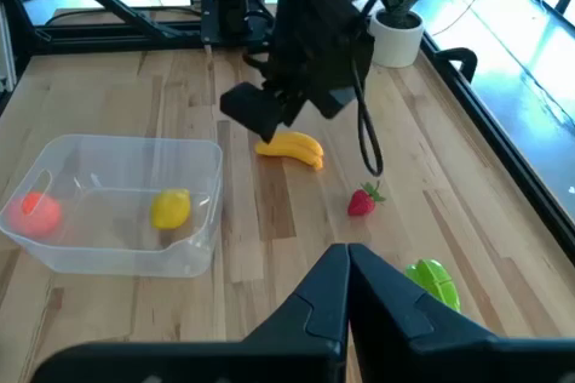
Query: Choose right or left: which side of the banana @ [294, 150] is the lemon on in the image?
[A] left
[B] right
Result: A
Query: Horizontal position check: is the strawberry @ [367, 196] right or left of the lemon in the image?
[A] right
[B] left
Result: A
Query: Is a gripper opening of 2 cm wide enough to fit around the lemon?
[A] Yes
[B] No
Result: B
